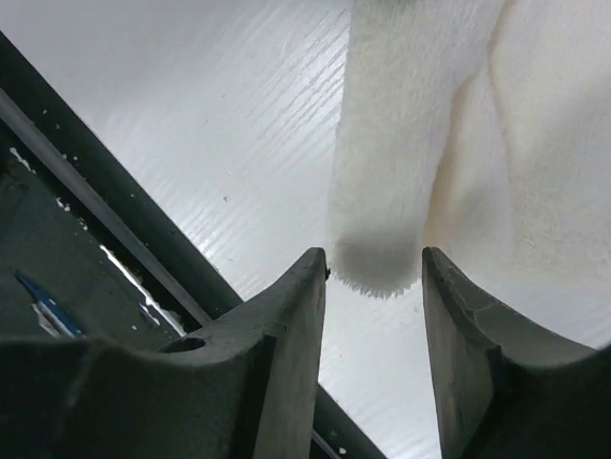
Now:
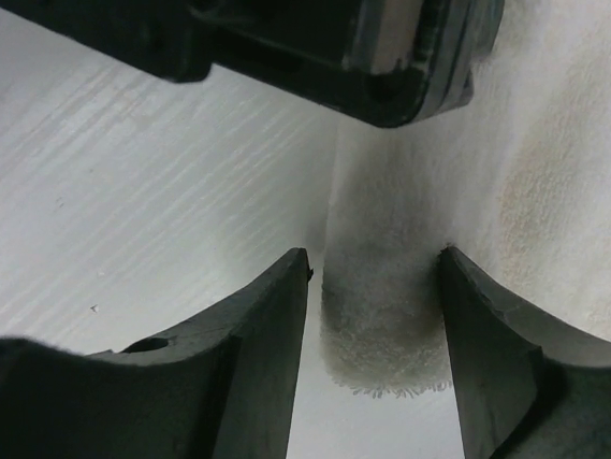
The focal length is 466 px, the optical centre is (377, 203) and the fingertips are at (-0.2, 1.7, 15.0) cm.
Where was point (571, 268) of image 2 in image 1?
[603, 191]
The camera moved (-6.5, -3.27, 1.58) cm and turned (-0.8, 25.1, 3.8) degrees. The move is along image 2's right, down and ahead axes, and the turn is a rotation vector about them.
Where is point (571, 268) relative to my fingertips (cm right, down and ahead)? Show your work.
Match in image 1: (603, 191)
Lens distortion: small
Without the rotation = (603, 191) rotated by (0.8, -25.1, -3.8) degrees = (382, 179)
Parallax in x = 382 - 571 = -189 px
Pixels from centre = 382 - 377 = 5 px
Depth = (focal length · move right - pixels from centre · move ahead) / parallax = (466 · (-6.5) - 5 · 1.58) / (-189) = (-3029 - 7.9) / (-189) = -3036.9 / (-189) = 16.1 cm
Right of the camera = (x - centre x) · depth / focal length = (571 - 377) · 16.1 / 466 = 6.7 cm
Down from the camera = (y - centre y) · depth / focal length = (268 - 203) · 16.1 / 466 = 2.2 cm
From the fingertips = (right, down, depth) - fingertips = (6.7, 2.2, 16.1) - (-0.2, 1.7, 15.0) = (6.9, 0.5, 1.1) cm
If I closed now, would that point be between the fingertips? no
